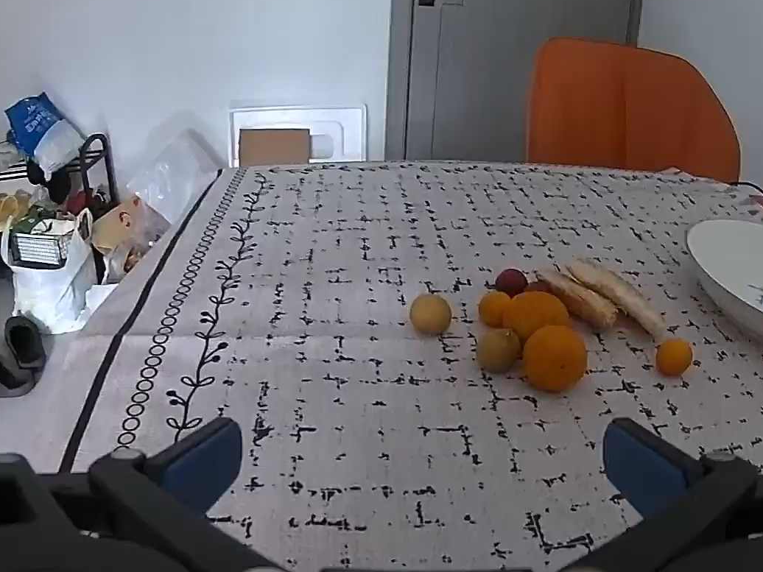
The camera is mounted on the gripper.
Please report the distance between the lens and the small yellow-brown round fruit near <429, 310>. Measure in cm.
35.8 cm.
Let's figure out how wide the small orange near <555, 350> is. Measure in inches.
1.5 in.
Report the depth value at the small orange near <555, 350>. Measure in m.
0.311 m.
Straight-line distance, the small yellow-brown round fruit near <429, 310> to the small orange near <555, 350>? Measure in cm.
9.0 cm.
